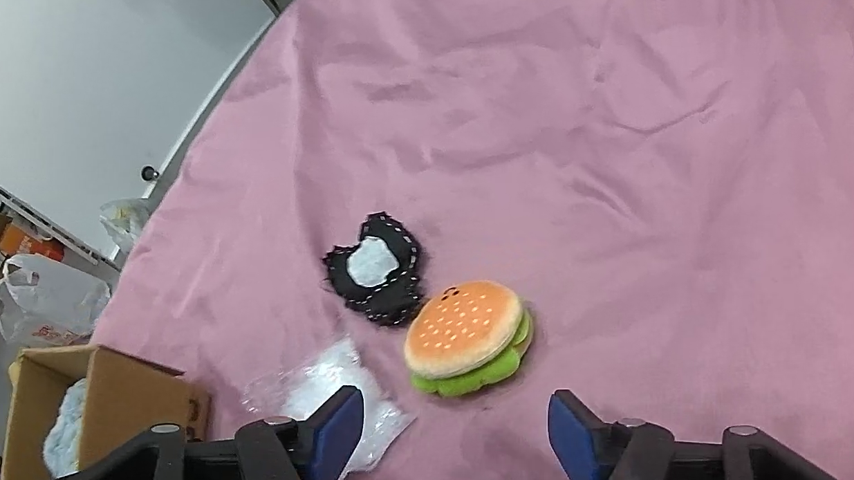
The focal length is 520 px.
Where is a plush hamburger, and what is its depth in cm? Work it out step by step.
Pixel: (468, 340)
Opposite edges: (404, 356), (530, 319)
Span in the image = √((530 - 404)² + (356 - 319)²) = 131 px
True span ≈ 6.1 cm
Distance = focal length × true span / span in the image = 520 × 6.1 / 131 = 24.2 cm
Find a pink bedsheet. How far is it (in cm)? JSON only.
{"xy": [722, 159], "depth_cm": 23.6}
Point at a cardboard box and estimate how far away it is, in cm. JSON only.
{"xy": [130, 396], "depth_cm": 25.6}
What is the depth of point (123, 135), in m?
1.164
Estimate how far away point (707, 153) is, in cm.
24.3
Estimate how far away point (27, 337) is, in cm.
109.5
